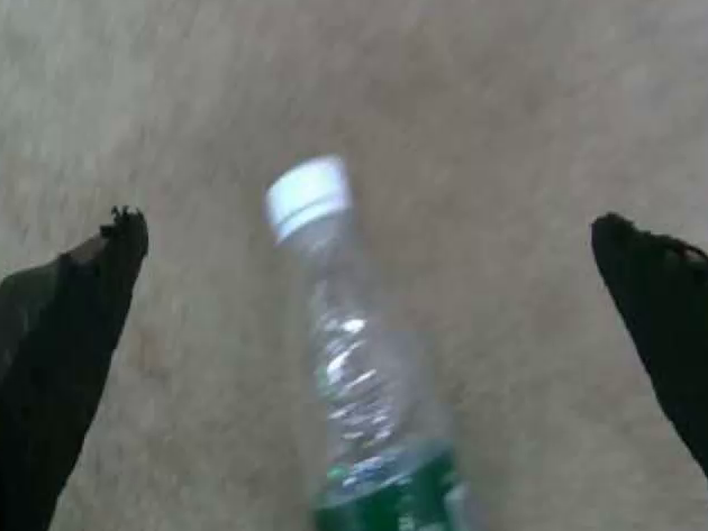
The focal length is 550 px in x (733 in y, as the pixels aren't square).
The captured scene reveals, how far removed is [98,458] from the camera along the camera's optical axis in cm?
23.0

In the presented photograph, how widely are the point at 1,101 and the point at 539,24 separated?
246mm

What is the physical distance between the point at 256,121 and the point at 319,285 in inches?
2.45

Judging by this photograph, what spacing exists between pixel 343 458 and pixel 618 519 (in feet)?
0.387

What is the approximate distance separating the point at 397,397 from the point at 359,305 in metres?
0.034

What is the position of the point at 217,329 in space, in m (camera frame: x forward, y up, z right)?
(0.237, -0.021, -0.060)

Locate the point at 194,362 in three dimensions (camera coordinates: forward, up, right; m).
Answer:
(0.236, -0.031, -0.069)

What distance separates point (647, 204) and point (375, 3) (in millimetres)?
140

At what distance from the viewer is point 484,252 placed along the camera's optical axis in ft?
0.804

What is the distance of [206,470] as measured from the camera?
23.3 cm

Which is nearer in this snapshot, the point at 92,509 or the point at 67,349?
the point at 67,349

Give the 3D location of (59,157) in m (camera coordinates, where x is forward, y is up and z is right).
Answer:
(0.237, 0.036, -0.132)

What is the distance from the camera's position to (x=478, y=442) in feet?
0.788

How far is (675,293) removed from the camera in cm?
10.0

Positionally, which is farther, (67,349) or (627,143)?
(627,143)

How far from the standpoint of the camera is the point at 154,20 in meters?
0.244

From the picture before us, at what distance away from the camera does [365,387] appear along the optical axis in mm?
237

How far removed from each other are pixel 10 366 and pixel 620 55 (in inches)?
10.23

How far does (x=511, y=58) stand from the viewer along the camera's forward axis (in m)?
0.251

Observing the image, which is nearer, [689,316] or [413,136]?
[689,316]

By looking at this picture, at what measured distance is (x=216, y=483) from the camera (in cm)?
23.3
